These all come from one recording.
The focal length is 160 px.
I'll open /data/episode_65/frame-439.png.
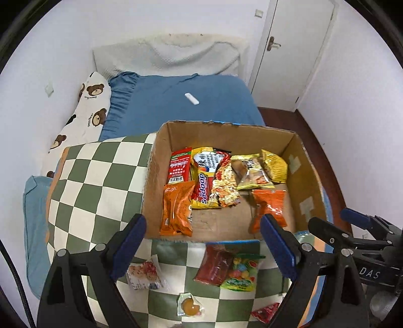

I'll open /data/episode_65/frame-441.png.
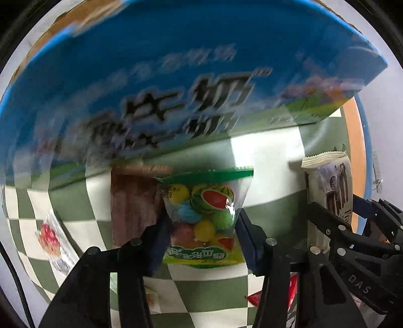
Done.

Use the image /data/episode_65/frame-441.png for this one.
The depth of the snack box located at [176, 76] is 1.7 inches.
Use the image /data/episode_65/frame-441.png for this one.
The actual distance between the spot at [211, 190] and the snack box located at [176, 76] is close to 2.7 inches.
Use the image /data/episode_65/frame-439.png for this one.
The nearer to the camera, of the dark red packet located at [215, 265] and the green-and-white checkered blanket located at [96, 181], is the dark red packet.
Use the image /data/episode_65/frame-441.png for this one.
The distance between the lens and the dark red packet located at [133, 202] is 4.6 inches.
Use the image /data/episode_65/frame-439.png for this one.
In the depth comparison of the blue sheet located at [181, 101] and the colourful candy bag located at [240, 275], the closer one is the colourful candy bag.
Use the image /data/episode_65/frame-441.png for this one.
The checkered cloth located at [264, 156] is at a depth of 4.9 inches.
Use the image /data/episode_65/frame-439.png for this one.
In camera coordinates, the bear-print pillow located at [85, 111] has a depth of 32.5 inches.
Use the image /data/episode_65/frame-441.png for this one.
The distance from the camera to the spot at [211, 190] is 3.7 inches.
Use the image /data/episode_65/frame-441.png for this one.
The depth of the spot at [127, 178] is 4.7 inches.
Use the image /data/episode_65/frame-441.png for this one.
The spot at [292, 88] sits 2.5 inches from the camera.
